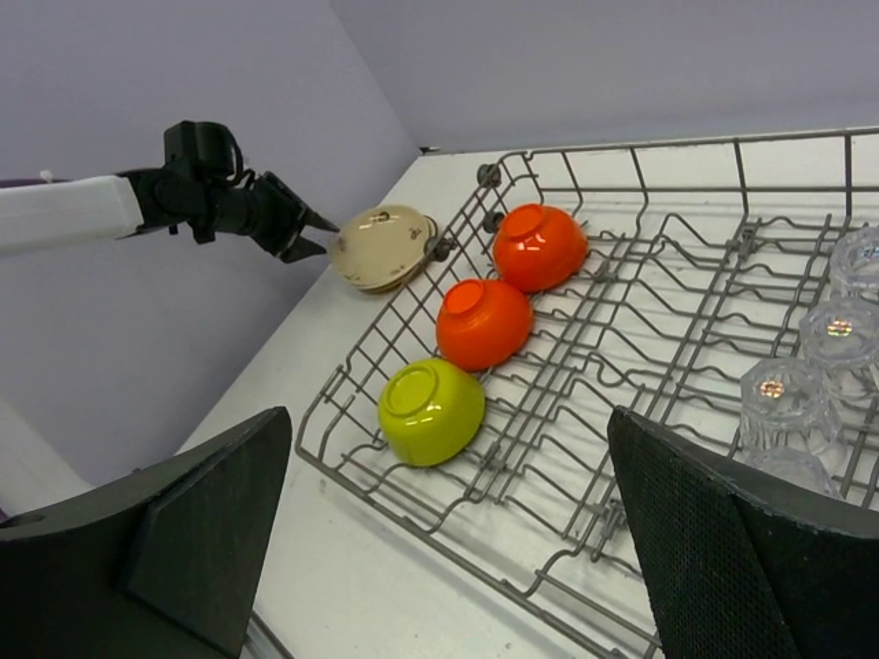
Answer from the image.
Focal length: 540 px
Question: Give the lateral move that would center the gripper on the yellow-green bowl near (431, 404). Use a full sentence.
Answer: The lateral offset of the yellow-green bowl near (431, 404) from the gripper fingertips is 1.6 centimeters to the left.

Question: Please report the distance between the fingertips and the orange bowl near (486, 319). Use a full sentence.
Answer: The separation between the fingertips and the orange bowl near (486, 319) measures 40.5 centimeters.

Question: Approach-axis distance from fingertips to the yellow-green bowl near (431, 404), please. Use a full sentence.
Answer: In the gripper's forward direction, the gap from the tips to the yellow-green bowl near (431, 404) measures 19.6 centimeters.

